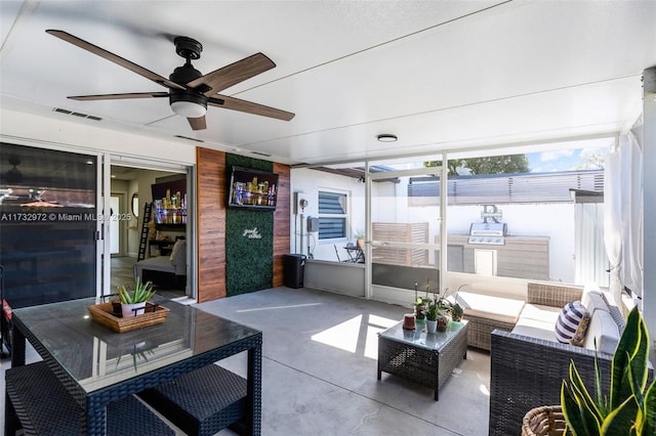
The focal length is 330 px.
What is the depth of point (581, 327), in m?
2.55
